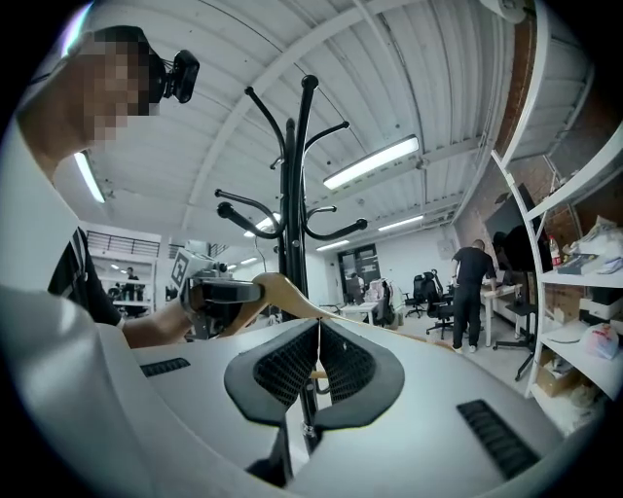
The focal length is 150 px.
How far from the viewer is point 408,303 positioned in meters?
3.801

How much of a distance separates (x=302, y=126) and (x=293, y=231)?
0.162 meters

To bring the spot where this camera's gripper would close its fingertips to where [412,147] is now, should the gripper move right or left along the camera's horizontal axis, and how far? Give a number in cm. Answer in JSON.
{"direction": "right", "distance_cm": 101.6}

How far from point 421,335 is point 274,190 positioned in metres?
3.802

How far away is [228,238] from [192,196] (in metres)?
2.082

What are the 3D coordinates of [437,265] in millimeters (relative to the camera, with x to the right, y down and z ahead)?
(3887, 561, 3930)

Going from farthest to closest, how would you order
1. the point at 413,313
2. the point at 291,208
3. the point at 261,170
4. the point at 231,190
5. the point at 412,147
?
the point at 413,313, the point at 231,190, the point at 261,170, the point at 412,147, the point at 291,208

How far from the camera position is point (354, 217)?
3.851 metres

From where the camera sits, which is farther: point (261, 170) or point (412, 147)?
point (261, 170)

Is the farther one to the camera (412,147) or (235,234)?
(235,234)

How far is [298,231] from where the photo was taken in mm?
254

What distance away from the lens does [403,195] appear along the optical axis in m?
2.913

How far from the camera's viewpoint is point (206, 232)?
10.972 ft

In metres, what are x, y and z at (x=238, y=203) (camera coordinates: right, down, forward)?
(-1.516, -0.846, 2.559)

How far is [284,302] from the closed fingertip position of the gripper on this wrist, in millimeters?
110

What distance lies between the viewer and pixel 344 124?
334mm

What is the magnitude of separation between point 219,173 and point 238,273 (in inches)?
181.26

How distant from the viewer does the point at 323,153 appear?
1.756m

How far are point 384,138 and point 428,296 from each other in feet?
8.952

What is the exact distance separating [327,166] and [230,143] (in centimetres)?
134.5

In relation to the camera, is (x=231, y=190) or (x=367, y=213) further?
(x=367, y=213)

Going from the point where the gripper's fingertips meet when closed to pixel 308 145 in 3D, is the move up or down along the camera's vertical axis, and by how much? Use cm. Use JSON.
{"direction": "up", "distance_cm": 31.4}

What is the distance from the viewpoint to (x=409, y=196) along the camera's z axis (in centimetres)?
294.1

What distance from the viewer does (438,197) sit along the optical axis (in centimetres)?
297.1

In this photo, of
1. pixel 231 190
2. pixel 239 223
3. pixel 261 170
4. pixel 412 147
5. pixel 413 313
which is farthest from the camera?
pixel 413 313

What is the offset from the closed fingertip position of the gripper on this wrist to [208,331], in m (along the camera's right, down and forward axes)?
(-0.167, 0.082, 0.079)

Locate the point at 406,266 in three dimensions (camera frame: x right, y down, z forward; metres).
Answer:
(2.980, 0.612, 4.427)
